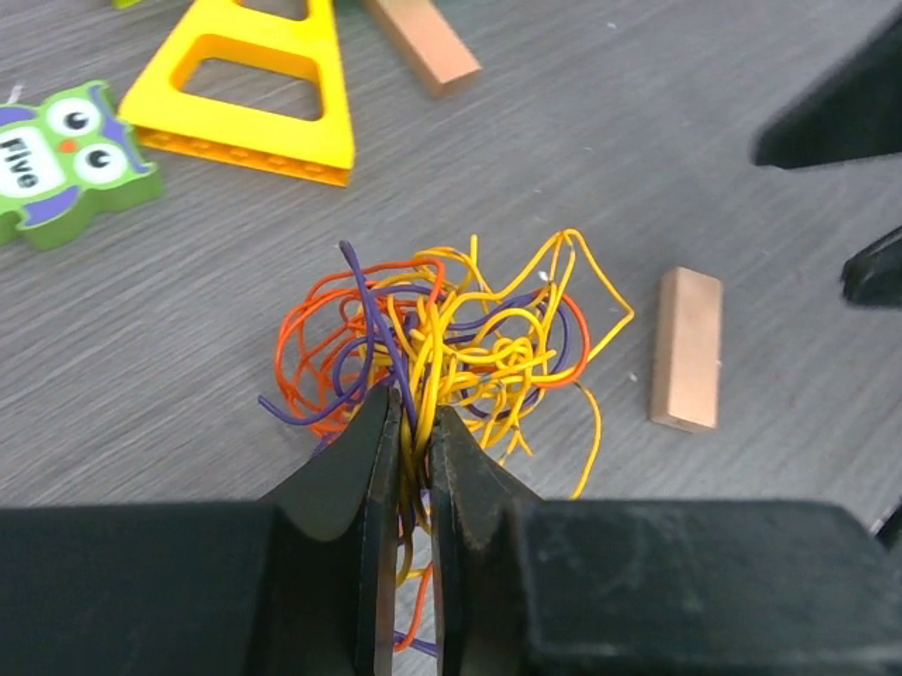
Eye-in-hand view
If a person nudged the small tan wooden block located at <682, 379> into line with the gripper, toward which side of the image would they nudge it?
left
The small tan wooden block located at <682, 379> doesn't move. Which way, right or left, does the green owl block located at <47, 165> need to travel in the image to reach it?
right
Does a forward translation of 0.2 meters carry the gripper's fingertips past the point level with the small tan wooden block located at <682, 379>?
Yes
